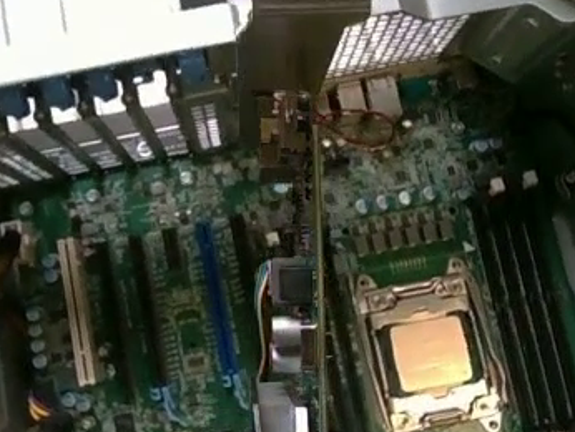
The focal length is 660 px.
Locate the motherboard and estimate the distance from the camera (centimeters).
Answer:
(183,349), 38.6 centimeters

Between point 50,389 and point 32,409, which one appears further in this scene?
point 50,389

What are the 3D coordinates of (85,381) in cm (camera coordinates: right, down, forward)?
(-11.5, 9.4, 36.5)

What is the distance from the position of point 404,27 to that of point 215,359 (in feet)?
0.697

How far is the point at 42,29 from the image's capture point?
426 mm

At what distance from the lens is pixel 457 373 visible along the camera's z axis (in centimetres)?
38.5

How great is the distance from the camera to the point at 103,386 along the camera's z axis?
37.8 cm

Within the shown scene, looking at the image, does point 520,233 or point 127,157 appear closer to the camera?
point 127,157

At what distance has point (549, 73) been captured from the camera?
356 mm

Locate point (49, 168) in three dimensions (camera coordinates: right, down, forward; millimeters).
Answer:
(-137, -27, 365)

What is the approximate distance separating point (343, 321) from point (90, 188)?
17.3 centimetres

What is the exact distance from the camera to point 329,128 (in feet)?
1.321

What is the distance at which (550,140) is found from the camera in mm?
385

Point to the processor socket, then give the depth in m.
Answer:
(427, 359), 0.386 m

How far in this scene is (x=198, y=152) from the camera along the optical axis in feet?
1.299

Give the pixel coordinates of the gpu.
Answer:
(321,286)

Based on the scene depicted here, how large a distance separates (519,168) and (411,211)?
0.072 metres

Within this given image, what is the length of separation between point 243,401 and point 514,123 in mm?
236

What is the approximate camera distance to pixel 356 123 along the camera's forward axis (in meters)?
0.409
